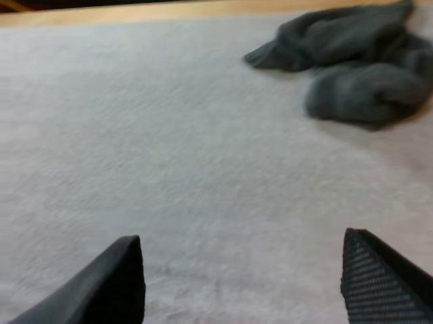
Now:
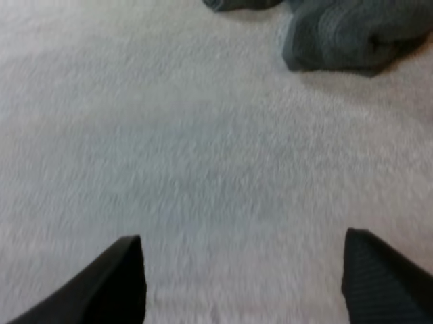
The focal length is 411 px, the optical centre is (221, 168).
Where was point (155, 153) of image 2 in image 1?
[185, 159]
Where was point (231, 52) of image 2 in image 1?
[261, 97]
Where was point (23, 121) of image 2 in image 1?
[72, 119]
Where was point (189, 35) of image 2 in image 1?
[229, 80]
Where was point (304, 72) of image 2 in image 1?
[319, 120]
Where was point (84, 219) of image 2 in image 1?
[113, 200]
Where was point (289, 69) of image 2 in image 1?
[307, 116]
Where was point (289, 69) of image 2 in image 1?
[307, 115]
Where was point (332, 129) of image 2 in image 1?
[336, 163]
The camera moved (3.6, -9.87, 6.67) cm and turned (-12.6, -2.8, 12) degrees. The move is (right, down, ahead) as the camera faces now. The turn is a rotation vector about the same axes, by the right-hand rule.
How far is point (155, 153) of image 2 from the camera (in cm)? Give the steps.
In image 1: (185, 159)
Lens distortion: small
With the camera's turn undone = (185, 159) rotated by (12.6, 2.8, -12) degrees = (194, 73)
Disparity in y = 73 − 153 = -80 px
Pixels from centre = 73 − 168 = -95 px
Depth = (focal length × move down − pixels from centre × move ahead) / disparity = (411 × (-9.87) − (-95) × 6.67) / (-80) = (-4056.57 − (-633.65)) / (-80) = -3422.92 / (-80) = 42.8 cm
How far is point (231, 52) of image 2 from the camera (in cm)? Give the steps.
In image 1: (261, 97)
Lens distortion: small
With the camera's turn undone = (261, 97) rotated by (12.6, 2.8, -12) degrees = (258, -11)
Disparity in y = -11 − 52 = -63 px
Pixels from centre = -11 − 168 = -179 px
Depth = (focal length × move down − pixels from centre × move ahead) / disparity = (411 × (-9.87) − (-179) × 6.67) / (-63) = (-4056.57 − (-1193.93)) / (-63) = -2862.64 / (-63) = 45.4 cm
